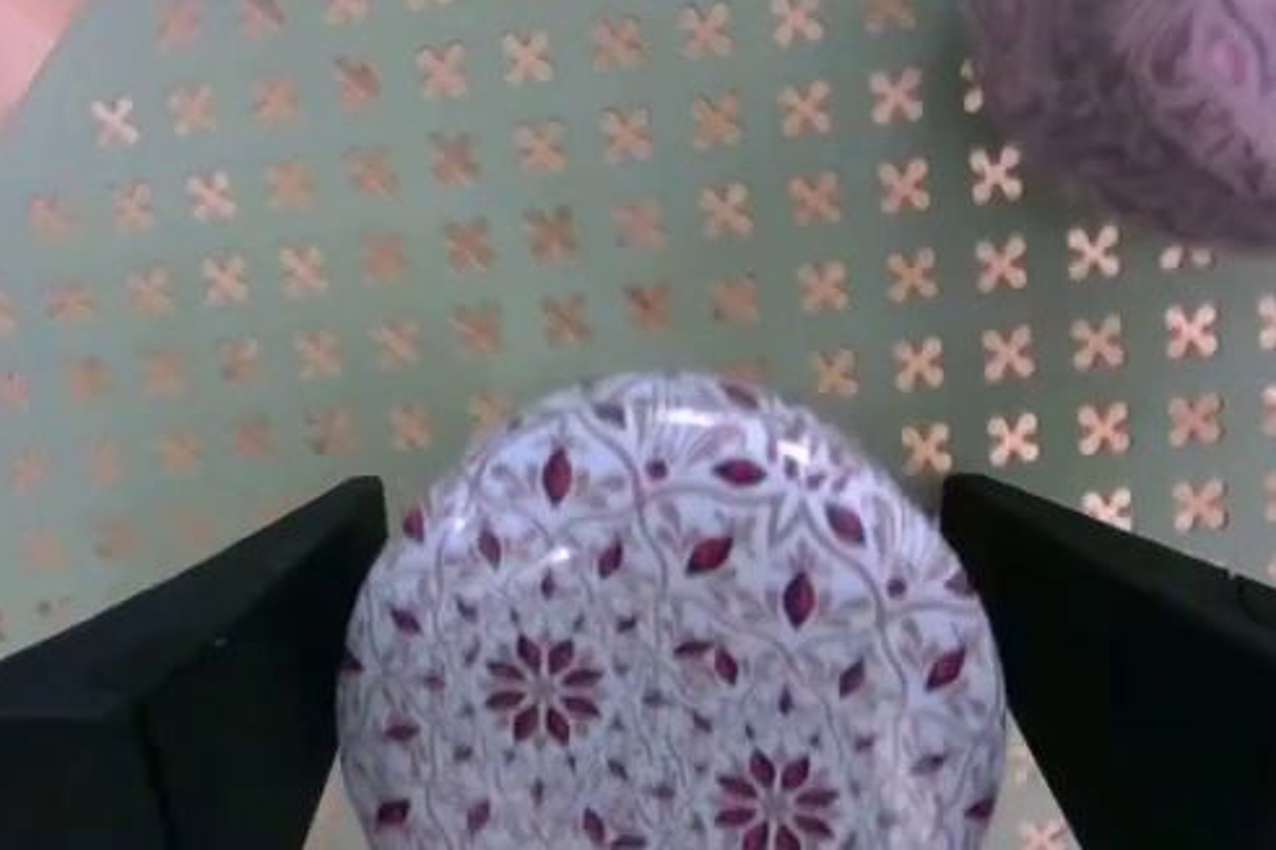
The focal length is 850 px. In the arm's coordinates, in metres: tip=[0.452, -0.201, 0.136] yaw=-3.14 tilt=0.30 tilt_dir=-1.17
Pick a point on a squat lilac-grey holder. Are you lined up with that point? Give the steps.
Squat lilac-grey holder: at (676, 630)
Going straight down, the gripper lands at: (687, 521)
Error right in the picture ≈ 0.001 m
Error up in the picture ≈ 0.001 m
Picture right, in the arm's axes = (cos(yaw), sin(yaw)) = (cos(-3.14), sin(-3.14)) = (-1.000, -0.002)
Picture up, in the arm's axes = (-sin(yaw), cos(yaw)) = (0.002, -1.000)
Move = error right × picture right + error up × picture up = 0.001 × (-1.000, -0.002) + 0.001 × (0.002, -1.000) = (-0.001, -0.001) m
Target = tip + move = (0.452, -0.201) + (-0.001, -0.001) = (0.451, -0.202) m
Length of the move = √((-0.001)² + (-0.001)²) = 0.001 m
Lined up (within 0.02 m)? 0.001 < 0.02, so yes
